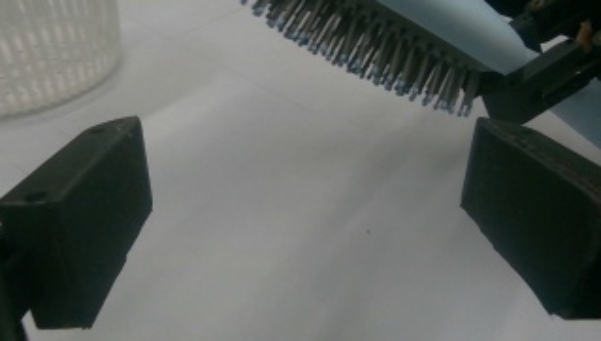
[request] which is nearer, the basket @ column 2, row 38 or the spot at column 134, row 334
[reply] The spot at column 134, row 334
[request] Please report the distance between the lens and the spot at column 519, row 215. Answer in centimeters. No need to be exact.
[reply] 9cm
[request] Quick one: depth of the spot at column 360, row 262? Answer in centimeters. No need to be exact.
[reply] 20cm
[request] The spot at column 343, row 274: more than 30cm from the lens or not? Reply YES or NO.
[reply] NO
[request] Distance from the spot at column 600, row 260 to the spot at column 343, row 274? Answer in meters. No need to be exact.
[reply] 0.13m
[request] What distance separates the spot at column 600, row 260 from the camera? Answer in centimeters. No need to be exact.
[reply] 7cm
